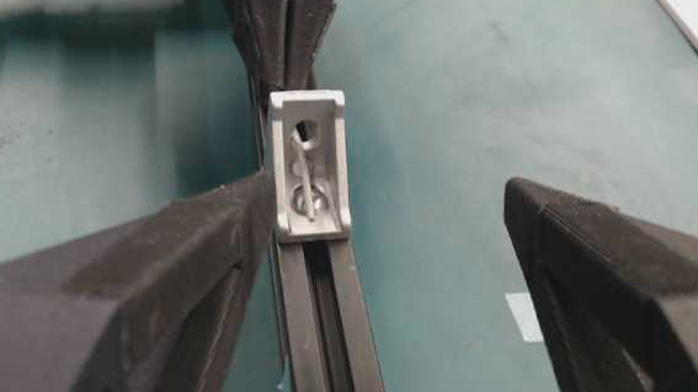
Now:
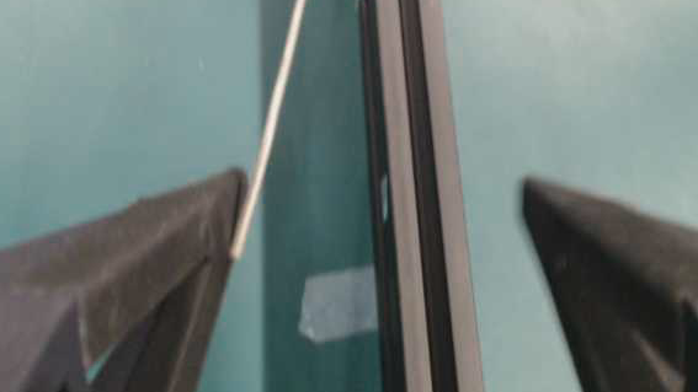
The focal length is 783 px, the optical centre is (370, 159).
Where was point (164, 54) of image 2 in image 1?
out of view
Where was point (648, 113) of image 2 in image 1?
out of view
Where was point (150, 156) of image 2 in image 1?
out of view
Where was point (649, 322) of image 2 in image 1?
on the gripper
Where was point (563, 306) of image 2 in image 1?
on the gripper
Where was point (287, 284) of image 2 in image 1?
out of view
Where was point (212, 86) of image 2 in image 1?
out of view
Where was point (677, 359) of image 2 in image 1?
on the gripper
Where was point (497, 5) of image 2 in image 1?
out of view
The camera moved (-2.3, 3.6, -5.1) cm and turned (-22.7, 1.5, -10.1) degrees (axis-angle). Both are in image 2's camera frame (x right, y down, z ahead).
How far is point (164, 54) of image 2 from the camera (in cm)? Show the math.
Match in image 1: out of view, so can't triangulate
Depth ≈ 23.1 cm
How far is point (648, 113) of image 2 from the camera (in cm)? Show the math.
Match in image 1: out of view, so can't triangulate
Depth ≈ 27.1 cm
